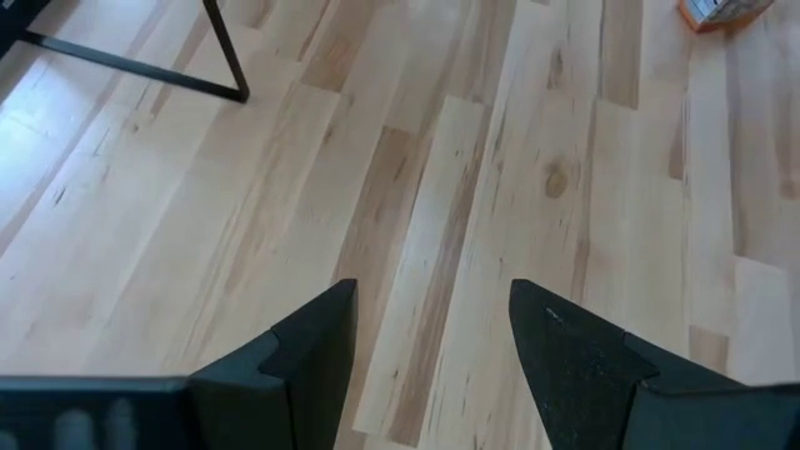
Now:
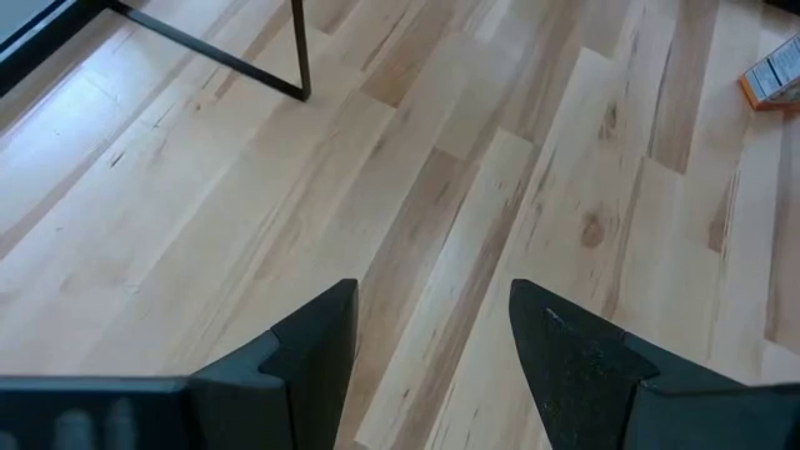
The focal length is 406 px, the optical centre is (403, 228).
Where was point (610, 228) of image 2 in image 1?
[572, 174]
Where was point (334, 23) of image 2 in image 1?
[262, 16]
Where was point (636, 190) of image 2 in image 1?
[592, 133]
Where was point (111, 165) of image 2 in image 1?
[55, 203]
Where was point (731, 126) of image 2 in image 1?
[676, 53]
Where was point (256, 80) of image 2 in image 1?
[191, 89]
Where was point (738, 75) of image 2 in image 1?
[675, 1]
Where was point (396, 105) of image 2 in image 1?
[339, 90]
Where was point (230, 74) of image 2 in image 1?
[163, 88]
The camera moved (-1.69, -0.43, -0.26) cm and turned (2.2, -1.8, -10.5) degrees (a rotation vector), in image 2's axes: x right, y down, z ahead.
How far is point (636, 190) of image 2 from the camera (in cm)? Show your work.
Same point in image 1: (592, 133)
Lens distortion: small
With the camera's turn undone = (592, 133) rotated by (-2.2, 1.8, 10.5) degrees = (619, 185)
Parallax in x = 619 - 636 = -17 px
Pixels from centre = 619 - 403 = 216 px
Depth = (focal length * move right - pixels from centre * move ahead) / parallax = (406 * (-1.69) - 216 * (-0.26)) / (-17) = (-686.14 - (-56.16)) / (-17) = -629.98 / (-17) = 37.1 cm
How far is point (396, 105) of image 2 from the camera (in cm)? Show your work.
Same point in image 1: (339, 90)
Lens distortion: small
With the camera's turn undone = (339, 90) rotated by (-2.2, 1.8, 10.5) degrees = (377, 100)
Parallax in x = 377 - 396 = -19 px
Pixels from centre = 377 - 403 = -26 px
Depth = (focal length * move right - pixels from centre * move ahead) / parallax = (406 * (-1.69) - (-26) * (-0.26)) / (-19) = (-686.14 - 6.76) / (-19) = -692.9 / (-19) = 36.5 cm
